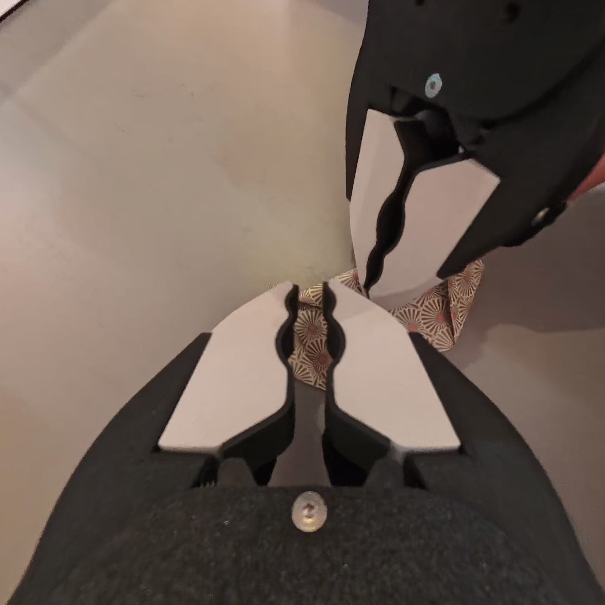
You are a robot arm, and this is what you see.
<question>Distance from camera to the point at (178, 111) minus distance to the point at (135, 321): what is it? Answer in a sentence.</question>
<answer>I'd say 0.036 m.</answer>
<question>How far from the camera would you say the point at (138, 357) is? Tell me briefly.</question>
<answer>0.176 m.</answer>
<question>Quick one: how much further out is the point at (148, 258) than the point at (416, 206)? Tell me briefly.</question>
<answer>Something like 0.080 m.</answer>
